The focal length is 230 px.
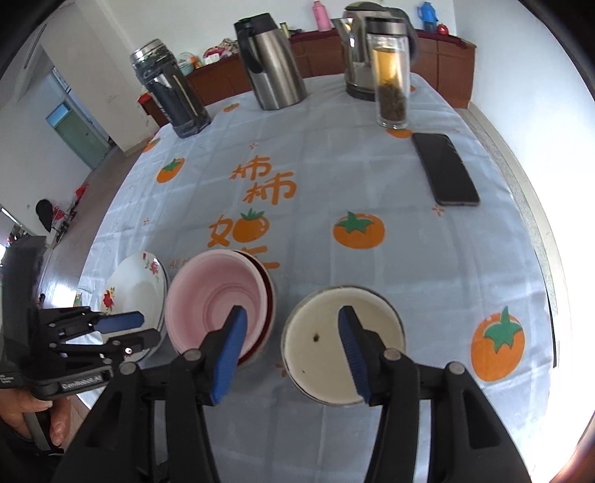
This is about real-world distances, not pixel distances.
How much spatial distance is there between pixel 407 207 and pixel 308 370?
0.230 metres

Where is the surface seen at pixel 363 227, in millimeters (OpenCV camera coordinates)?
(90, -33, 269)

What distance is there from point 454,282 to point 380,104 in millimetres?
328

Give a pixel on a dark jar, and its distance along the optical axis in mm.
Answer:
[171,97], 434 mm

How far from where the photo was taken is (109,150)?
4.218 m

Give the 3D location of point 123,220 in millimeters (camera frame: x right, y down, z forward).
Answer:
(-426, -87, 459)

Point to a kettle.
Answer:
(360, 48)

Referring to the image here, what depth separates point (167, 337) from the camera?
0.272 m

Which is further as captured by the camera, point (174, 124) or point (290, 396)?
point (174, 124)

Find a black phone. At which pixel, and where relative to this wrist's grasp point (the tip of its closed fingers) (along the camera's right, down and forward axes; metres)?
(444, 172), offset (0.226, -0.157, 0.135)

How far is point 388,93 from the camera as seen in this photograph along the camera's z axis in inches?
11.49

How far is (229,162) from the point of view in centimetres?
41.3

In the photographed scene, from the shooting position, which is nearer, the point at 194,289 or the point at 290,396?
the point at 290,396

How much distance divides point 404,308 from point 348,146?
0.896 feet

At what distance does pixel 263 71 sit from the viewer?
15.43 inches

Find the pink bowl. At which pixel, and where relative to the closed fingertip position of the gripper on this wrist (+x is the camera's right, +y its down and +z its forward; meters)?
[219,293], offset (-0.086, 0.010, 0.130)

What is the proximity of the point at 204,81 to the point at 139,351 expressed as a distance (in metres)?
2.564

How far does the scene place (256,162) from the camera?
15.23 inches

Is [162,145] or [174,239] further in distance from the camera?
[162,145]

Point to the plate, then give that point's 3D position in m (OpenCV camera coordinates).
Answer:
(137, 290), at (-0.251, 0.059, 0.309)

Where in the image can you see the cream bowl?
(334, 341)

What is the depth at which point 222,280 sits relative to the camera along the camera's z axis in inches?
9.94

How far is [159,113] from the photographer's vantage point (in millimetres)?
2034
